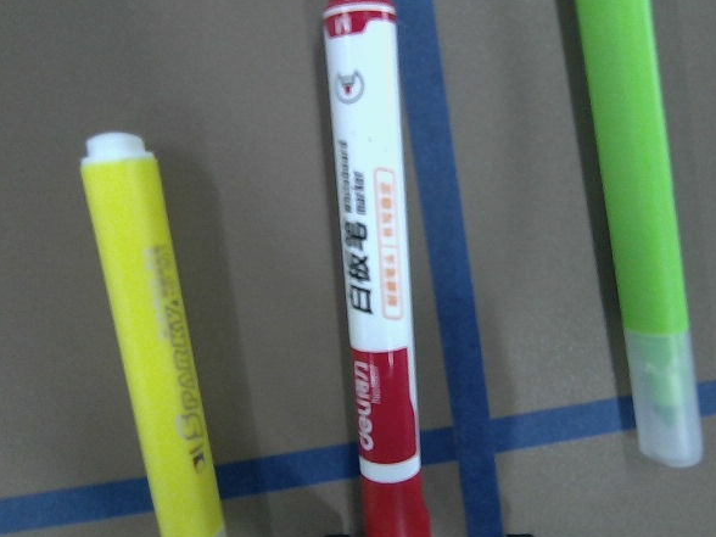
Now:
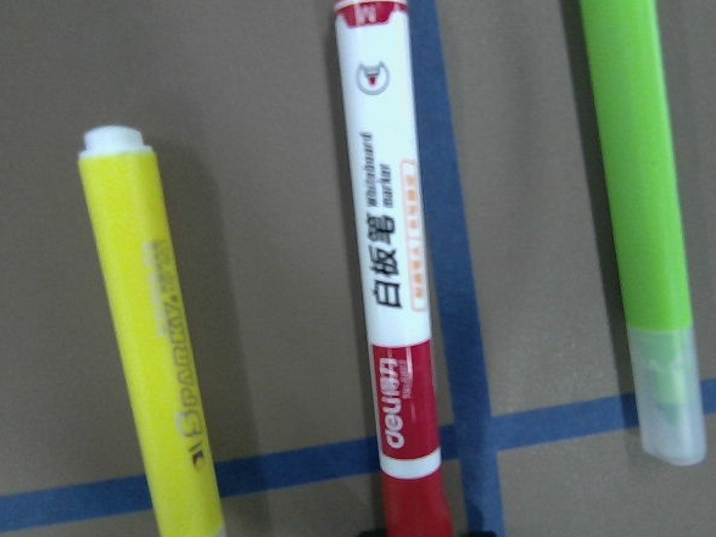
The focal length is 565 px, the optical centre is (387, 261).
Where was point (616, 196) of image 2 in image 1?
[613, 201]
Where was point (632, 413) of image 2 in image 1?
[630, 415]
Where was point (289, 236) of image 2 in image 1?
[289, 241]
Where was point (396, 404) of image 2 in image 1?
moved
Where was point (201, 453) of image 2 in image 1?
[202, 456]
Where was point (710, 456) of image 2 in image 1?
[707, 457]
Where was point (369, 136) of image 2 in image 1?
moved
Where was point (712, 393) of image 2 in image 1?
[710, 396]
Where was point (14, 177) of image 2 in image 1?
[16, 182]
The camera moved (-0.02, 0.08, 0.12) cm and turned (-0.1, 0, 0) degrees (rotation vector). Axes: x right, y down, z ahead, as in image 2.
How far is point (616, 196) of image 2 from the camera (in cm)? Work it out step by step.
Match in image 1: (613, 201)
Lens distortion: small
Corrected for the turn = (613, 201) rotated by (0.1, 0, 0) degrees = (613, 200)
Parallax in y = 200 - 196 = 4 px, too small to triangulate
Estimated depth: about 13.4 cm
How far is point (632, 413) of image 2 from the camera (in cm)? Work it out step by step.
Match in image 1: (630, 415)
Lens distortion: small
Corrected for the turn = (630, 415) rotated by (0.1, 0, 0) degrees = (630, 414)
Parallax in x = 630 - 632 = -2 px, too small to triangulate
Estimated depth: about 15.3 cm
